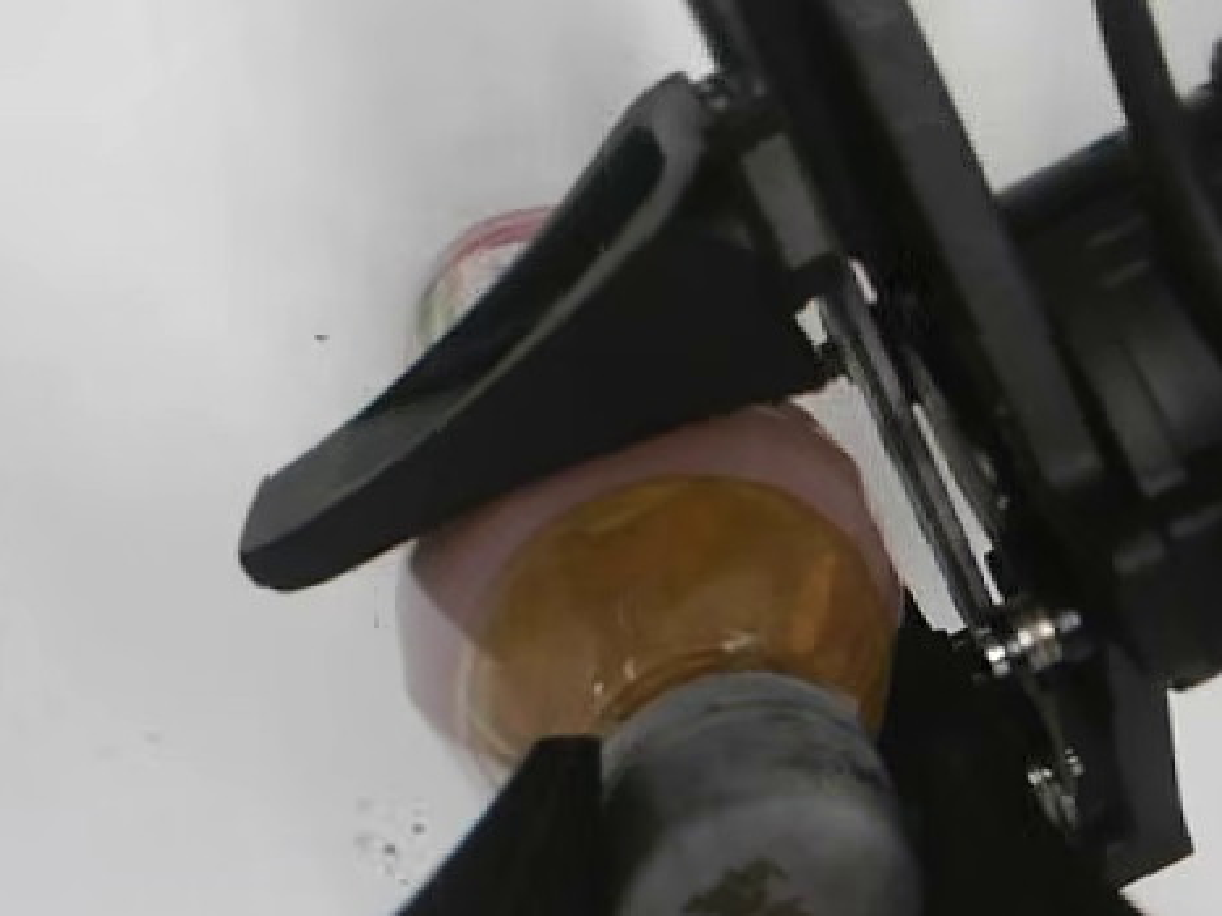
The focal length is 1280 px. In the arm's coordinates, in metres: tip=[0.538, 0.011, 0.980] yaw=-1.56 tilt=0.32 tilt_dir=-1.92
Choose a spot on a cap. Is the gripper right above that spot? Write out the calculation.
Cap: at (760, 893)
Where the gripper would land: (765, 849)
Offset right in the picture ≈ -0.004 m
Offset up in the picture ≈ 0.008 m, ignoring height (the point only appears below the landing spot because of the viewpoint)
Picture right, in the arm's axes = (cos(yaw), sin(yaw)) = (cos(-1.56), sin(-1.56)) = (0.011, -1.000)
Picture up, in the arm's axes = (-sin(yaw), cos(yaw)) = (1.000, 0.011)
Move = offset right * picture right + offset up * picture up = -0.004 * (0.011, -1.000) + 0.008 * (1.000, 0.011) = (0.008, 0.004) m
Target = tip + move = (0.538, 0.011) + (0.008, 0.004) = (0.546, 0.015) m
Length of the move = sqrt(0.008^2 + 0.004^2) = 0.009 m
Lined up (within 0.02 m)? 0.009 < 0.02, so yes
